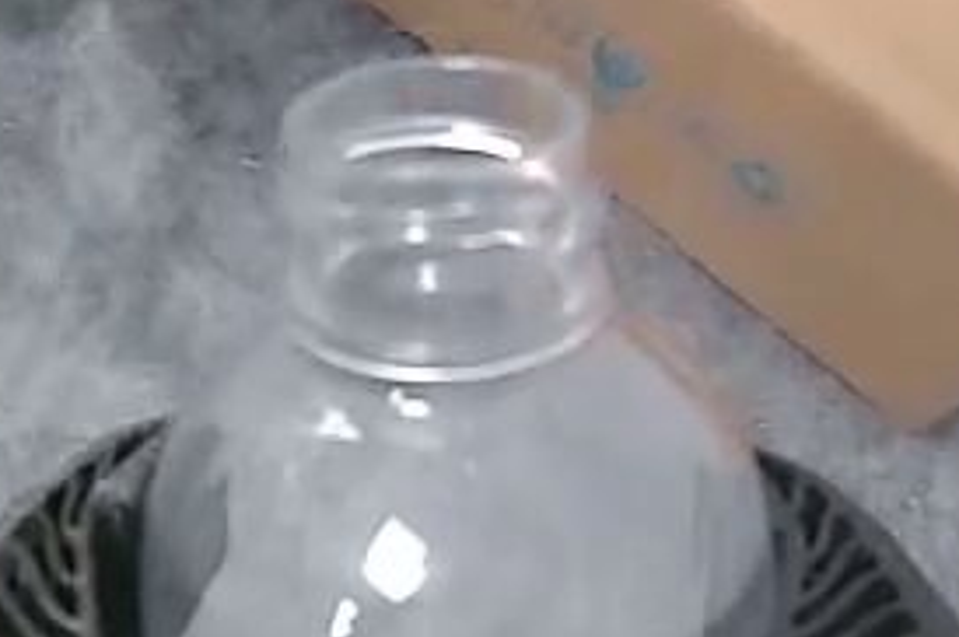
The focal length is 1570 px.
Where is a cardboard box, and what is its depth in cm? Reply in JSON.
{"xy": [936, 127], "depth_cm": 17.5}
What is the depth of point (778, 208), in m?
0.20
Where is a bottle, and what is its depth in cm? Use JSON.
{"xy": [456, 547], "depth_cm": 10.7}
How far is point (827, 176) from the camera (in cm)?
18.8
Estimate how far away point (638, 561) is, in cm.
10.9
